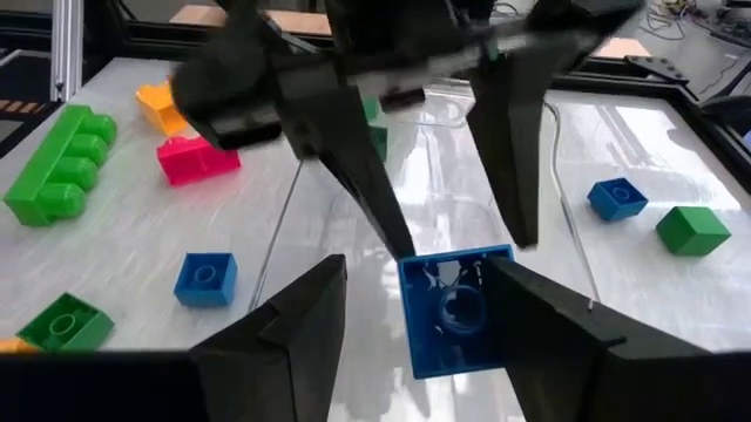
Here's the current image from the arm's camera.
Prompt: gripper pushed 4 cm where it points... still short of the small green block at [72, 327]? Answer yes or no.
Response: yes

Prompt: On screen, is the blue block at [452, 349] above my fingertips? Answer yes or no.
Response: No.

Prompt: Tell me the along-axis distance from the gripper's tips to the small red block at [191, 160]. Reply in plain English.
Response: Ignoring sideways offset, the small red block at [191, 160] is ahead of the fingertips along the gripper's pointing direction by 23.2 cm.

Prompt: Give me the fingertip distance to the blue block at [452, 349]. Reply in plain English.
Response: From the fingertips, the distance to the blue block at [452, 349] comes to 2.2 cm.

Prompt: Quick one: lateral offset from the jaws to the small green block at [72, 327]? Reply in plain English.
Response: The side offset from the fingertips to the small green block at [72, 327] works out to 19.4 cm to the left.

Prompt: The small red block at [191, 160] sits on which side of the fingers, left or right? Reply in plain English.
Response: In this image, the small red block at [191, 160] sits on the gripper's left.

